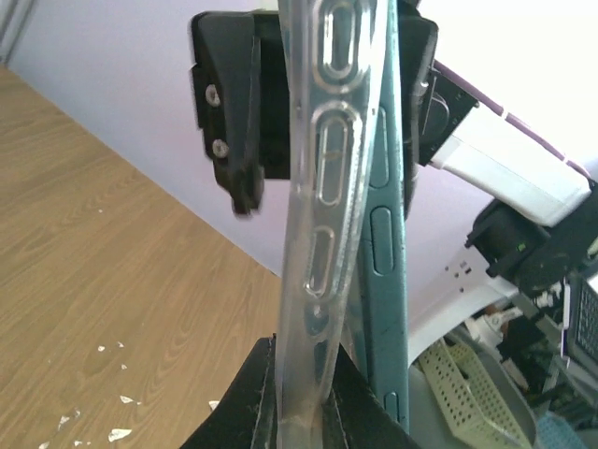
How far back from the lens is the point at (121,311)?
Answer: Around 0.445 metres.
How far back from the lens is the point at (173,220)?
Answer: Around 0.645 metres.
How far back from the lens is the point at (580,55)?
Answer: Around 0.595 metres.
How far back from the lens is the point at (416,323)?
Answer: Around 0.452 metres.
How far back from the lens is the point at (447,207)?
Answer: Around 0.728 metres.
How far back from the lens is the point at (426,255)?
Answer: Around 0.778 metres.
